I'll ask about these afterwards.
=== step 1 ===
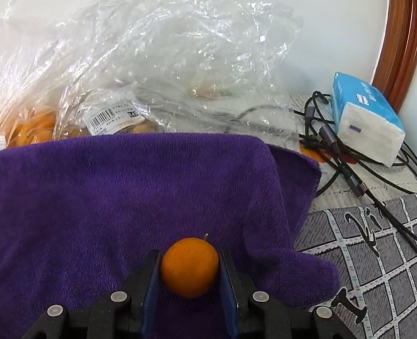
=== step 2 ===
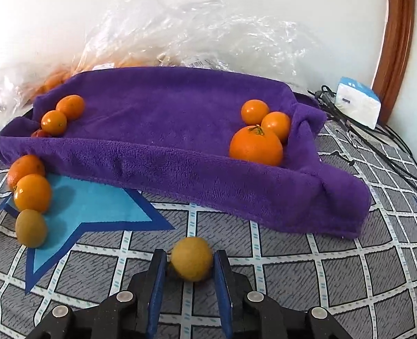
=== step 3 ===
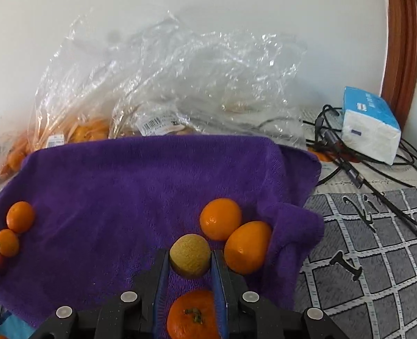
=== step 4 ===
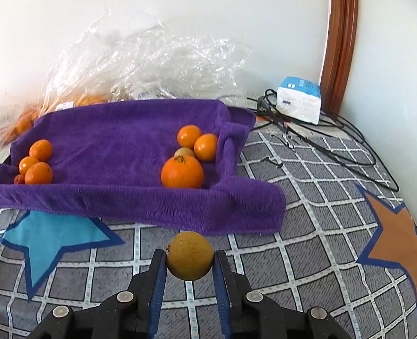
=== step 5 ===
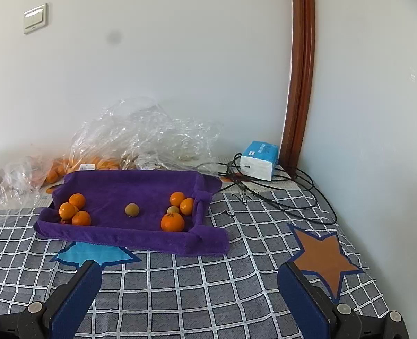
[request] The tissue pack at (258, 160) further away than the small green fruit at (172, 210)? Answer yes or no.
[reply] yes
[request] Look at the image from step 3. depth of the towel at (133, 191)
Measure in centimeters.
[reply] about 20.7 cm
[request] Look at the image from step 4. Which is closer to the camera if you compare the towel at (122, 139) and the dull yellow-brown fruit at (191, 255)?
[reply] the dull yellow-brown fruit
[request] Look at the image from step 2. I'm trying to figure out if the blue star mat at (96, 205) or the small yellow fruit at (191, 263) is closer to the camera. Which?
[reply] the small yellow fruit
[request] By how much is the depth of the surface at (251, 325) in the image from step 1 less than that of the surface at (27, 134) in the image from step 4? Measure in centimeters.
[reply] 20.4 cm
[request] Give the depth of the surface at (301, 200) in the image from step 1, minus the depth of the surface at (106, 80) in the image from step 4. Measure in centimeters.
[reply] -23.5 cm
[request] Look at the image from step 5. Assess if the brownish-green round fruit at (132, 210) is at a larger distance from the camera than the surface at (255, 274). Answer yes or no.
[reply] yes
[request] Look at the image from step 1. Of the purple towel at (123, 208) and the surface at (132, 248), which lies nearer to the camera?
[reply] the surface at (132, 248)
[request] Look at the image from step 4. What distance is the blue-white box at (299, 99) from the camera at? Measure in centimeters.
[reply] about 36.3 cm
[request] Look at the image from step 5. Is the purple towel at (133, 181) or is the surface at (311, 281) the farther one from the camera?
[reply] the purple towel at (133, 181)
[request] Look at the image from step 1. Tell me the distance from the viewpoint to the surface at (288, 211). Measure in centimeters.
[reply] about 14.0 cm
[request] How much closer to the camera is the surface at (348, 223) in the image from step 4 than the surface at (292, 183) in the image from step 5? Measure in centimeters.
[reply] 37.5 cm
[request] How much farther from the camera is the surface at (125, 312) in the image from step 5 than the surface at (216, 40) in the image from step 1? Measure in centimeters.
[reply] 4.3 cm
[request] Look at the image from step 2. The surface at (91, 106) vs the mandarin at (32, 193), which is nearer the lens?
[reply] the mandarin at (32, 193)
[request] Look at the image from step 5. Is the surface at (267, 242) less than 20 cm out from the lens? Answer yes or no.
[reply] no
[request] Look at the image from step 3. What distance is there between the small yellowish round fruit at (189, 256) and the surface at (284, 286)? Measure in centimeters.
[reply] about 5.8 cm
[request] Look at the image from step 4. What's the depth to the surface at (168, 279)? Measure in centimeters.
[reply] about 14.9 cm
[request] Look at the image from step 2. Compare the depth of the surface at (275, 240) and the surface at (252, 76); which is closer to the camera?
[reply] the surface at (275, 240)
